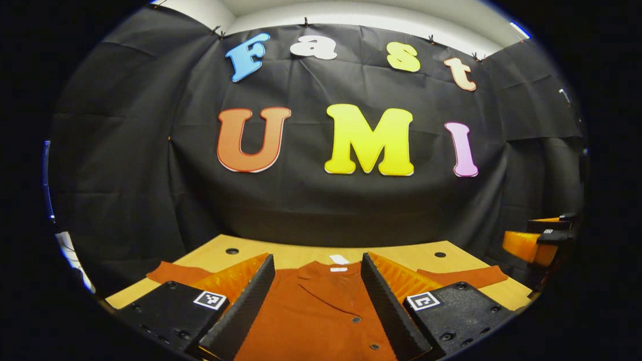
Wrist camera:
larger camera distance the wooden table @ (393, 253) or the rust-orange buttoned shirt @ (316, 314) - The wooden table
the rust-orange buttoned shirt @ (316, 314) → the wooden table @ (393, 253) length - 45.9 cm
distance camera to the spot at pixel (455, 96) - 62.3 cm
